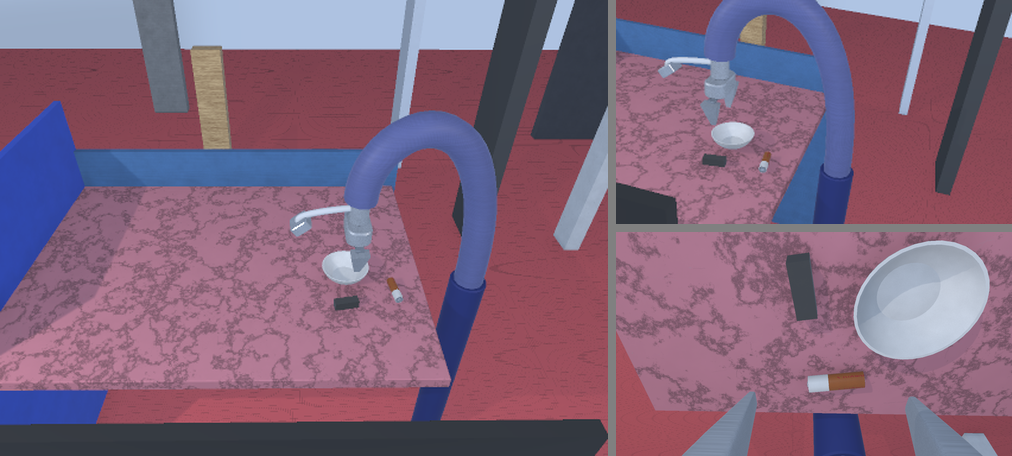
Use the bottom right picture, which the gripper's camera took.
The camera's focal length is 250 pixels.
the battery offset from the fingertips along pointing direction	4.8 inches
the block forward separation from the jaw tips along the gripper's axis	4.6 inches
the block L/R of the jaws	left
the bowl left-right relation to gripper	right
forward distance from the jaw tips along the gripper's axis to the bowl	5.5 inches
